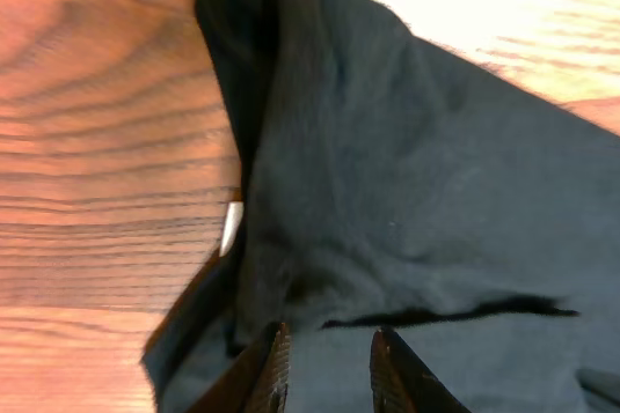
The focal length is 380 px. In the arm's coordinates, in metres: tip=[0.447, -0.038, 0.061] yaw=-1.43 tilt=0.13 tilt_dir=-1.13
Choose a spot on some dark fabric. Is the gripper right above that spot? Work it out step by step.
Dark fabric: at (445, 200)
Going straight down, the gripper lands at: (310, 219)
Gap right in the image ≈ 0.058 m
Gap up in the image ≈ 0.007 m
Image right, in the arm's axes = (cos(yaw), sin(yaw)) = (cos(-1.43), sin(-1.43)) = (0.140, -0.990)
Image up, in the arm's axes = (-sin(yaw), cos(yaw)) = (0.990, 0.140)
Move = gap right * image right + gap up * image up = 0.058 * (0.140, -0.990) + 0.007 * (0.990, 0.140) = (0.015, -0.056) m
Target = tip + move = (0.447, -0.038) + (0.015, -0.056) = (0.462, -0.094) m
Distance to move = sqrt(0.015^2 + (-0.056)^2) = 0.058 m
Lined up (within 0.02 m)? 0.058 >= 0.02, so no
